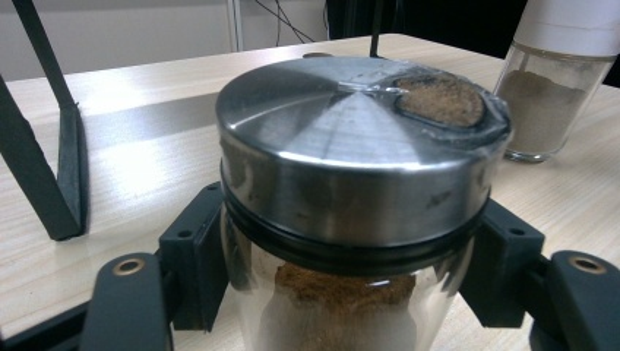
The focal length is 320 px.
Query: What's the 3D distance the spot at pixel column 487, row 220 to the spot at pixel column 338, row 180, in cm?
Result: 5 cm
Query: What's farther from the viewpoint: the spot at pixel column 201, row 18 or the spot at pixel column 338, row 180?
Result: The spot at pixel column 201, row 18
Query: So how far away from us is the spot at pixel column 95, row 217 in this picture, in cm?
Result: 22 cm
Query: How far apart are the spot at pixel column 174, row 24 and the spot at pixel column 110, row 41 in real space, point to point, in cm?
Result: 29 cm
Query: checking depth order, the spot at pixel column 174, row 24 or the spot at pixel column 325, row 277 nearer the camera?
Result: The spot at pixel column 325, row 277
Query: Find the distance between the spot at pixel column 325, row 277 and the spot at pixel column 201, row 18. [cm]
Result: 173 cm
